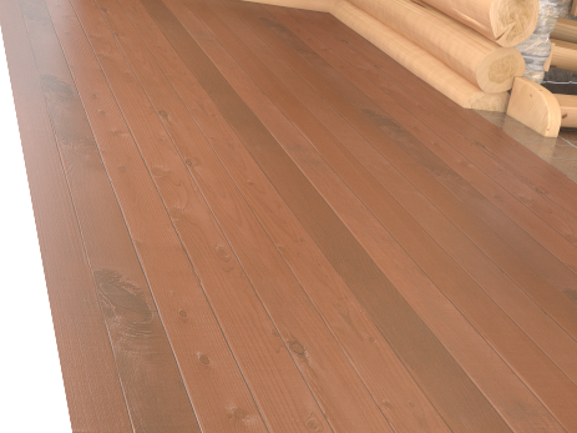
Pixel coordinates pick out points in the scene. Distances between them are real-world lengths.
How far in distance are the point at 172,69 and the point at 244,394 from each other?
13.2 ft

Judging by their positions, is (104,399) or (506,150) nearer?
(104,399)

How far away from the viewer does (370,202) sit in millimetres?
5247

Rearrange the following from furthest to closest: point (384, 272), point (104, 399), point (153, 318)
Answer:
point (384, 272) > point (153, 318) > point (104, 399)

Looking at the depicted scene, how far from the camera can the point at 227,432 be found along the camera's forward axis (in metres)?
3.13

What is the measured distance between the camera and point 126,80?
21.6 ft

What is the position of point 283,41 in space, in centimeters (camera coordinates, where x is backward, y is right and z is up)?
(-853, -4, 134)

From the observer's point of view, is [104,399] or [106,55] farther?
[106,55]

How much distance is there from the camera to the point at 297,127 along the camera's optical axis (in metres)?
6.26

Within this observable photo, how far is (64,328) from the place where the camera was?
356 cm

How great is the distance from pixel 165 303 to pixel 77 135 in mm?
1830

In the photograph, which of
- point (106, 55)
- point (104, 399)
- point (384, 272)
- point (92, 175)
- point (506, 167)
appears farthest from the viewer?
point (106, 55)

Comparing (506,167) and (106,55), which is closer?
(506,167)

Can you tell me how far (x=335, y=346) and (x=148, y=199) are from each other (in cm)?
137

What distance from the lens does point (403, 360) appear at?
3.74 metres

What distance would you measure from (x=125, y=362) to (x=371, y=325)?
37.8 inches

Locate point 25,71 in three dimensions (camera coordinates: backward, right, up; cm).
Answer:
(-636, -147, 81)

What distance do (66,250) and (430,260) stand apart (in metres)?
1.51

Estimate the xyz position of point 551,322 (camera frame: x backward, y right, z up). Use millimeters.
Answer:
(-4249, 1026, -414)

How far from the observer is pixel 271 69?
7.55 metres

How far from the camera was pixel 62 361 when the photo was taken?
132 inches

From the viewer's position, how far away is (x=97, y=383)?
327cm

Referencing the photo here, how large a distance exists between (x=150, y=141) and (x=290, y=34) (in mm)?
3571
